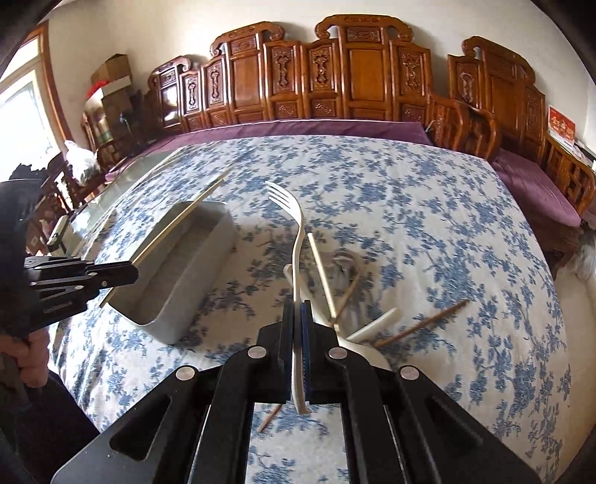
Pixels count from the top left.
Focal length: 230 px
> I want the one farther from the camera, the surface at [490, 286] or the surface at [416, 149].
the surface at [416, 149]
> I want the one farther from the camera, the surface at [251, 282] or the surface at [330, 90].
the surface at [330, 90]
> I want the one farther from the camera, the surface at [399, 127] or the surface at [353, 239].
the surface at [399, 127]
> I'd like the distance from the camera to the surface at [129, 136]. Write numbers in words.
one thousand two hundred seventy-five millimetres
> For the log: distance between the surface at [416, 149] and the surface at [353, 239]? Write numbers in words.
three hundred ninety-four millimetres
